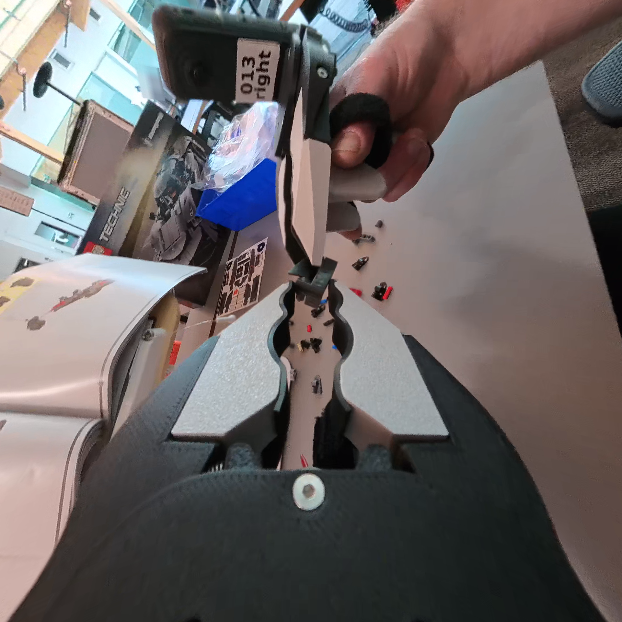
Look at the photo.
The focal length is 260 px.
The grey bench at column 471, row 269 lies at roughly 10 inches from the camera.
The point at column 146, row 5 has a depth from the camera of 177 inches.
The point at column 566, row 284 sits 8 inches from the camera.
The estimated depth of the point at column 13, row 93 from the camera is 179 inches.
The nearer to the camera, of the point at column 593, row 141 and the point at column 504, row 92, is the point at column 504, row 92.
In the depth comparison of the point at column 439, row 381 and the point at column 587, row 379, the closer one is the point at column 439, row 381.
A straight line from the point at column 587, row 379 to the grey bench at column 471, row 269 would be 5 inches long.
